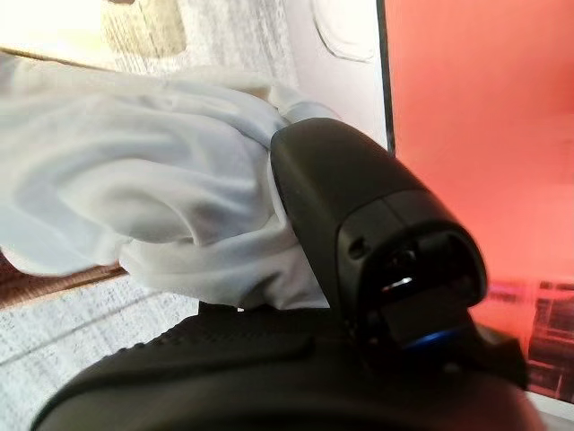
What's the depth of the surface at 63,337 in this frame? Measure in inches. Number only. 25.1
